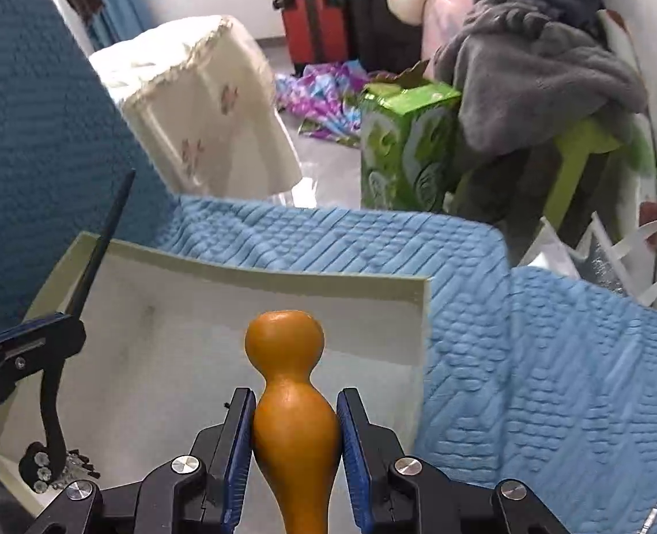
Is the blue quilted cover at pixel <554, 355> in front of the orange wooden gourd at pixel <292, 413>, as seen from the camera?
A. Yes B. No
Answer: B
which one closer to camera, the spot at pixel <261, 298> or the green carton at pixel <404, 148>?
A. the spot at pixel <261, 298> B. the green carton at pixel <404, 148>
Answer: A
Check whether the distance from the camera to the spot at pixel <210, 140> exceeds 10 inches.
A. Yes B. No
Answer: A
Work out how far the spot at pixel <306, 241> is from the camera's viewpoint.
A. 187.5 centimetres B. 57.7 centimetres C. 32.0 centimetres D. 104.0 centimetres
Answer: C
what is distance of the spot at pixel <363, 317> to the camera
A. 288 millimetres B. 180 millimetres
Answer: B
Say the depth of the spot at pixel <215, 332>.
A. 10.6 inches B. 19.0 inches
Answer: A
